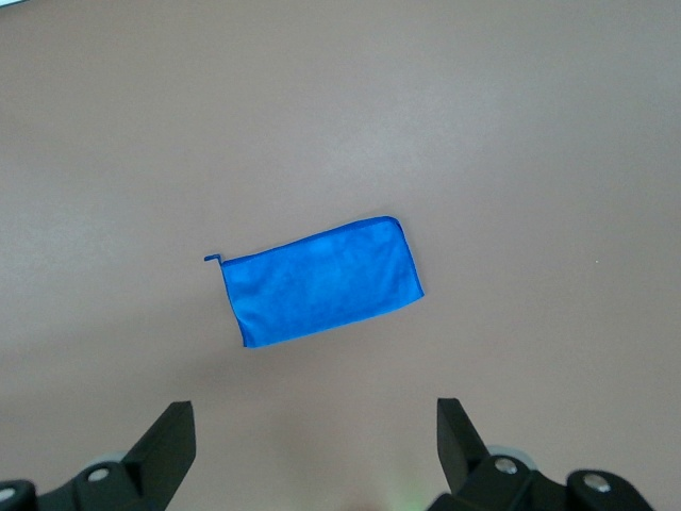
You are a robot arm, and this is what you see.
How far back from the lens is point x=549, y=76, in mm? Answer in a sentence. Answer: The estimated depth of point x=549, y=76 from the camera is 609 millimetres.
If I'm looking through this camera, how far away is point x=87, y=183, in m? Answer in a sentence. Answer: Point x=87, y=183 sits 0.636 metres from the camera.
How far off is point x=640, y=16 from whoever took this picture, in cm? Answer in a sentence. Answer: Seen from the camera, point x=640, y=16 lies at a depth of 59.7 centimetres.
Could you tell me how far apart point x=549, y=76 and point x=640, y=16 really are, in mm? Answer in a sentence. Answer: Taking depth into account, point x=549, y=76 and point x=640, y=16 are 149 millimetres apart.
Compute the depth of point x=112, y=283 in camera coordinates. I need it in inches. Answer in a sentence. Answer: In camera coordinates, point x=112, y=283 has a depth of 25.8 inches.
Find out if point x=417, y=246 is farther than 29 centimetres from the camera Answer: Yes.
